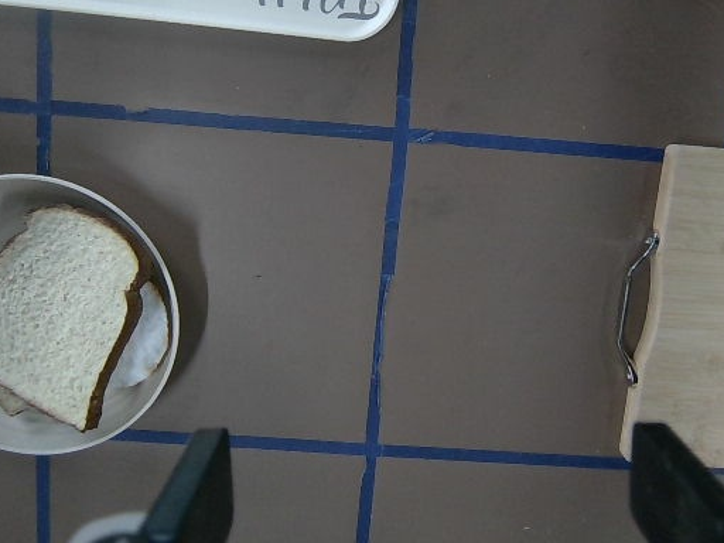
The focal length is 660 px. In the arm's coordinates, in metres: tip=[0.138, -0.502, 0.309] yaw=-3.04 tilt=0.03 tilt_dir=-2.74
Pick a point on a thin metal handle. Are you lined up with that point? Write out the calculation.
Thin metal handle: at (652, 239)
Where the gripper would land: (381, 240)
Offset right in the picture ≈ 0.193 m
Offset up in the picture ≈ -0.002 m
Picture right, in the arm's axes = (cos(yaw), sin(yaw)) = (cos(-3.04), sin(-3.04)) = (-0.995, -0.101)
Picture up, in the arm's axes = (-sin(yaw), cos(yaw)) = (0.101, -0.995)
Move = offset right × picture right + offset up × picture up = 0.193 × (-0.995, -0.101) + (-0.002) × (0.101, -0.995) = (-0.192, -0.018) m
New position = tip + move = (0.138, -0.502) + (-0.192, -0.018) = (-0.054, -0.520) m
Length of the move = √((-0.192)² + (-0.018)²) = 0.193 m
Lined up (within 0.02 m)? 0.193 ≥ 0.02, so no
